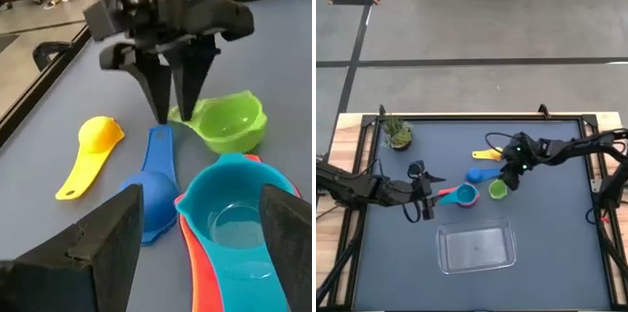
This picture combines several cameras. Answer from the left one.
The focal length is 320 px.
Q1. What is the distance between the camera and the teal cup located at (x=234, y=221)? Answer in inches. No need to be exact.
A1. 9 inches

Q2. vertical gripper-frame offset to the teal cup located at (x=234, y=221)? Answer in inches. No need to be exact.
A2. 3 inches down

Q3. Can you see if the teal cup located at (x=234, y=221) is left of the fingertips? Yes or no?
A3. No

